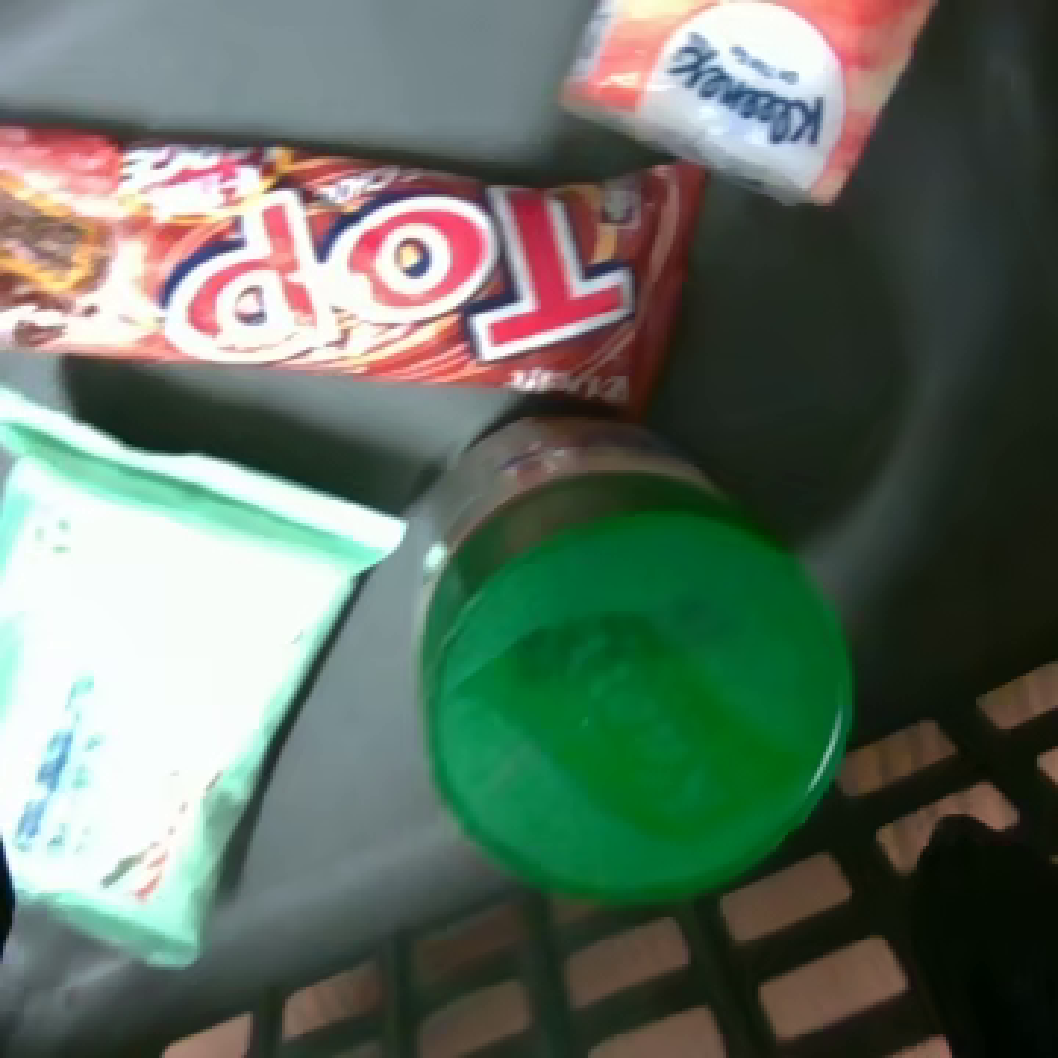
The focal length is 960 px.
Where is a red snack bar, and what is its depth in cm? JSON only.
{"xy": [45, 239], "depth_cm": 18.4}
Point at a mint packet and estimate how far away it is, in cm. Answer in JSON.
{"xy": [174, 562], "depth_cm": 19.5}
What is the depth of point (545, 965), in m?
0.213
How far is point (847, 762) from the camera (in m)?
0.222
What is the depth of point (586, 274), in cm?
18.6
